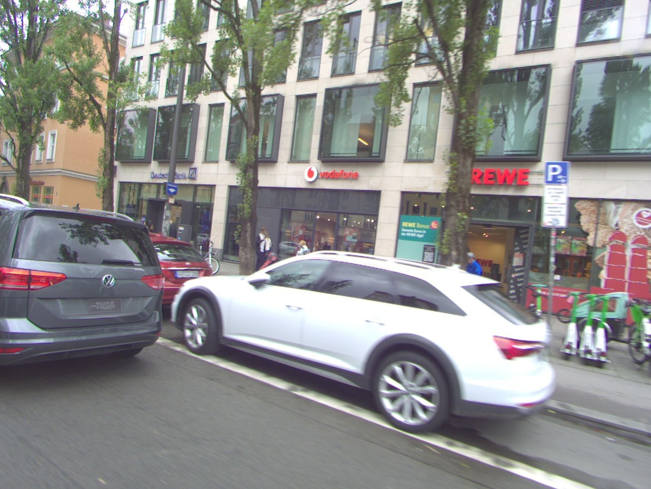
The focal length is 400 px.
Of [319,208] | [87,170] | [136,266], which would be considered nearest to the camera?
[136,266]

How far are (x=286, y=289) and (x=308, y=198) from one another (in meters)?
14.6

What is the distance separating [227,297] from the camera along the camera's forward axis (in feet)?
16.4

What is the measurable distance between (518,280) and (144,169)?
21672mm

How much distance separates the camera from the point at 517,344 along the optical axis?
3413mm

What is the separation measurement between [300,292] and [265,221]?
1602 centimetres

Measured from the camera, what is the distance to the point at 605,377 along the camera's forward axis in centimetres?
635

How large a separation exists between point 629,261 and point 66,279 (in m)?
15.3

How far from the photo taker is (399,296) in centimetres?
393

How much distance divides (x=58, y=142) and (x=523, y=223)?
3581 cm

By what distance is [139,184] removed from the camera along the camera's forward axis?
2527 centimetres

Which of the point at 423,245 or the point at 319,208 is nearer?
the point at 423,245

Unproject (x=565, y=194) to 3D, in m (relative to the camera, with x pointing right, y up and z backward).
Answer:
(4.50, 0.90, -7.62)

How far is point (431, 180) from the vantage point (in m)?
16.1

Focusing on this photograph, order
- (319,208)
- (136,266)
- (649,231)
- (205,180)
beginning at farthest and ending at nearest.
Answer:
(205,180), (319,208), (649,231), (136,266)

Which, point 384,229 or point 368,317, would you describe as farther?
point 384,229

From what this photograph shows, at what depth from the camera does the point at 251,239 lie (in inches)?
481

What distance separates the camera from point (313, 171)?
1860cm

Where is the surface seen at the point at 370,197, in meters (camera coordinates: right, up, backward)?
(1.95, 1.98, -17.48)

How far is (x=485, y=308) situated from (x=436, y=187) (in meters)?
13.0

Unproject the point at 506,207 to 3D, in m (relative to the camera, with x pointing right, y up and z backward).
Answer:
(6.64, 1.29, -14.87)

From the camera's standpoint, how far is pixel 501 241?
26.8 meters

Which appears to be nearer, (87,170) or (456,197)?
(456,197)
